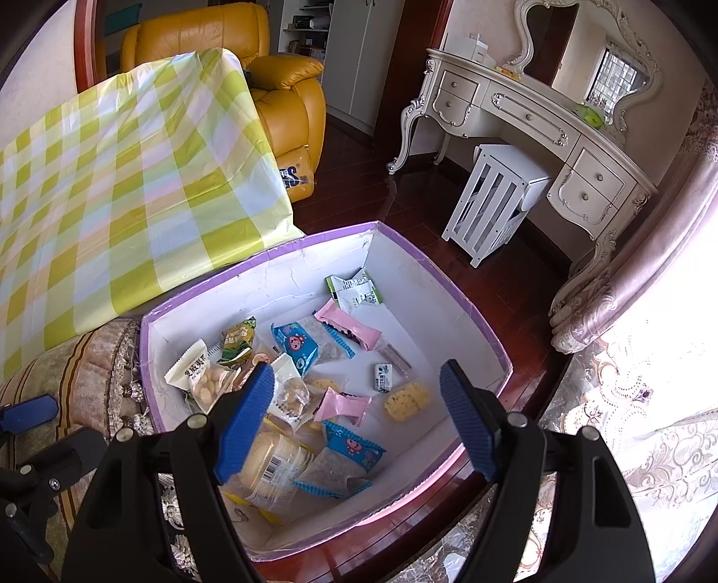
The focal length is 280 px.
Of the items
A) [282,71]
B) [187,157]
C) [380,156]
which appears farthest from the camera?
[380,156]

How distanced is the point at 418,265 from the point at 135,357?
32.1 cm

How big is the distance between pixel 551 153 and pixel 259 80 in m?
1.363

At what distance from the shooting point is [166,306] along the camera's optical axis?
0.224 metres

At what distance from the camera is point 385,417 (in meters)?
0.305

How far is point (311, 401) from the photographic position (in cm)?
27.9

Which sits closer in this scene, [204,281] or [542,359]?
[204,281]

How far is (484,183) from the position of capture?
0.934 meters

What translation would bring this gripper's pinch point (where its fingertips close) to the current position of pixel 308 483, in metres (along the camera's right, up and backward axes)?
(-0.049, -0.145, -0.091)

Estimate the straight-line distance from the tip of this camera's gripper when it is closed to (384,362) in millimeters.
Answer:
224

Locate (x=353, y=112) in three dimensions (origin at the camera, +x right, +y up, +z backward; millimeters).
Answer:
(-35, 1403, -1784)

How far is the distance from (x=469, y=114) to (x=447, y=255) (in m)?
0.681

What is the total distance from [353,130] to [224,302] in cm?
199.5

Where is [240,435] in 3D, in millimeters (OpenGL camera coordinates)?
(-37, -44, -73)

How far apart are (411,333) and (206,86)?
1.640 feet

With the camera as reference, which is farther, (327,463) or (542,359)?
(542,359)

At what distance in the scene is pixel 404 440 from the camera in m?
0.292

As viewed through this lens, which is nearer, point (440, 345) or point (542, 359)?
point (440, 345)

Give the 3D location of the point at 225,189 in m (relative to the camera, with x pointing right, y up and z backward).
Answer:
(-0.161, 0.129, -0.290)

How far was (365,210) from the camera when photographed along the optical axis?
128.8 centimetres

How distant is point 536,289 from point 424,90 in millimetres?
1140

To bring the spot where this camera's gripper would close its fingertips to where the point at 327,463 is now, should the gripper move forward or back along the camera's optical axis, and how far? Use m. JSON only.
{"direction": "forward", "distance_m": 0.105}

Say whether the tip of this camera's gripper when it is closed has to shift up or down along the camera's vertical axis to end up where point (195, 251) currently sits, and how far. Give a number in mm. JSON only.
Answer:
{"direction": "up", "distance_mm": 79}

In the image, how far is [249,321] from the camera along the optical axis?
0.304 m

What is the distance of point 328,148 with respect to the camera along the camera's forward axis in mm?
1621

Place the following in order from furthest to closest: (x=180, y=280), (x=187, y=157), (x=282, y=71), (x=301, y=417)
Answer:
(x=282, y=71) > (x=187, y=157) > (x=301, y=417) > (x=180, y=280)

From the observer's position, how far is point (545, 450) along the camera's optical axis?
5.3 centimetres
